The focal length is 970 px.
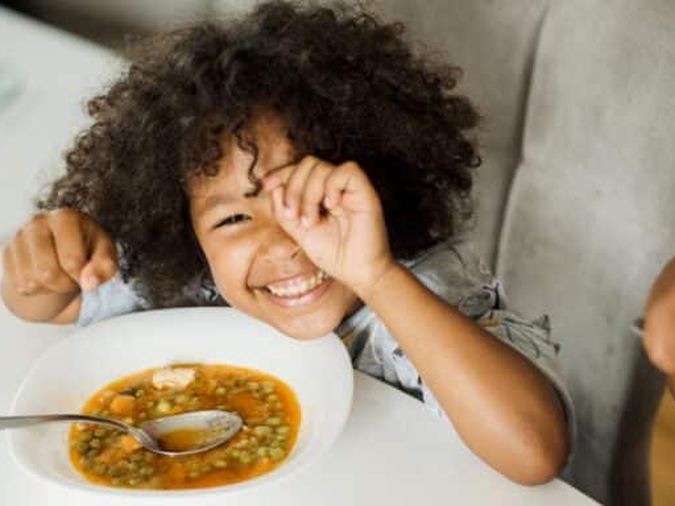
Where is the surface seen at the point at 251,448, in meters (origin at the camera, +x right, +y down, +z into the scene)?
(-0.07, 0.17, 0.82)

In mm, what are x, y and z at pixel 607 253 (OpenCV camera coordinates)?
(294, 1, 1077)

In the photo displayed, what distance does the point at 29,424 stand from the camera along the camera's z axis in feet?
2.60

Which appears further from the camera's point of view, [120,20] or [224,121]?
[120,20]

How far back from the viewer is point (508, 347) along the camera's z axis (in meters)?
0.87

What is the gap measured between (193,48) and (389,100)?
20cm

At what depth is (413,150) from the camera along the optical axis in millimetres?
992

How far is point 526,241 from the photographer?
1183 mm

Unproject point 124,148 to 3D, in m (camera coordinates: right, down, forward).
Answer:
(-0.23, -0.11, 1.02)

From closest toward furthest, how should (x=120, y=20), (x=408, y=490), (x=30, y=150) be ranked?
(x=408, y=490) < (x=30, y=150) < (x=120, y=20)

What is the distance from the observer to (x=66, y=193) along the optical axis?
44.3 inches

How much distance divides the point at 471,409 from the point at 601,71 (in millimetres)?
411

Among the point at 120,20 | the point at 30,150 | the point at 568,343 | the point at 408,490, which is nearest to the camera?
the point at 408,490

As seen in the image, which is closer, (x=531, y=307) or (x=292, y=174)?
(x=292, y=174)

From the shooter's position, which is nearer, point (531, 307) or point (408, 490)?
point (408, 490)

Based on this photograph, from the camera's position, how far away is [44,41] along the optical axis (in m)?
1.87

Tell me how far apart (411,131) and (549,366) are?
27cm

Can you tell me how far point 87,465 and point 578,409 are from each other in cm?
62

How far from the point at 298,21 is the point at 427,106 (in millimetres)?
159

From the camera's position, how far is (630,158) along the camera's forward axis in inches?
39.9

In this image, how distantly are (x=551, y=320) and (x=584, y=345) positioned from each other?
55mm

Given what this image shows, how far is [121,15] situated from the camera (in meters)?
2.28

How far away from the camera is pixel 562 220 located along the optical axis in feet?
3.68
